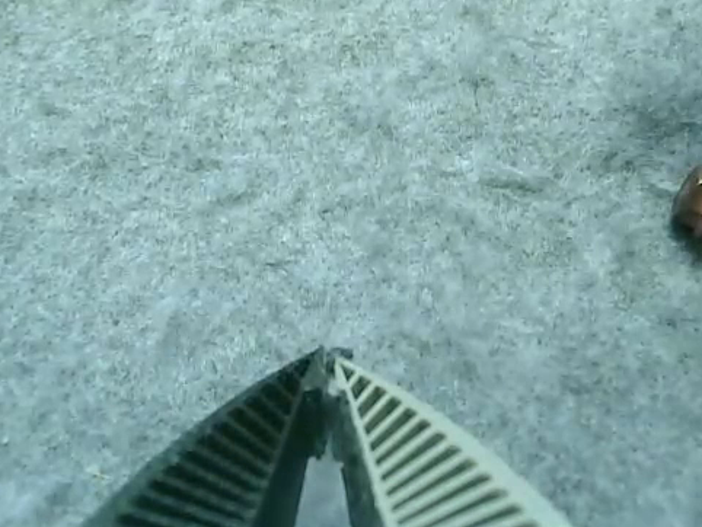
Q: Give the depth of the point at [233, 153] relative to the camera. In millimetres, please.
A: around 201mm
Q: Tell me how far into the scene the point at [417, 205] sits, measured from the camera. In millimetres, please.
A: around 187mm
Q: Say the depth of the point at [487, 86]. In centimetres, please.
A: around 20cm
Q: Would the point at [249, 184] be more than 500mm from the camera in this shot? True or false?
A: false
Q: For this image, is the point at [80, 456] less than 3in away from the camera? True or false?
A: false
